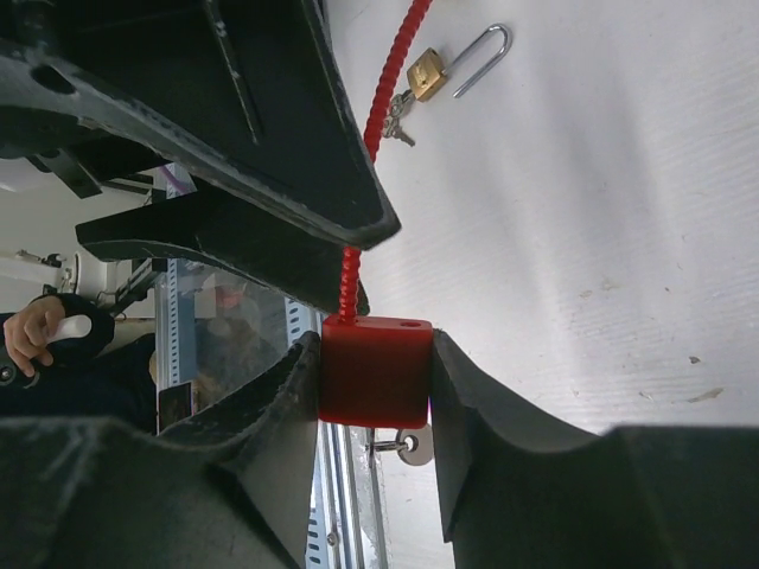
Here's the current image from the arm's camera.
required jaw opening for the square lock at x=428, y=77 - 1.2 inches
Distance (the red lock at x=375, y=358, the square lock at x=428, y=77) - 10.7 inches
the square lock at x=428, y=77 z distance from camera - 13.3 inches
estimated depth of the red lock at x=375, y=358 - 5.2 inches
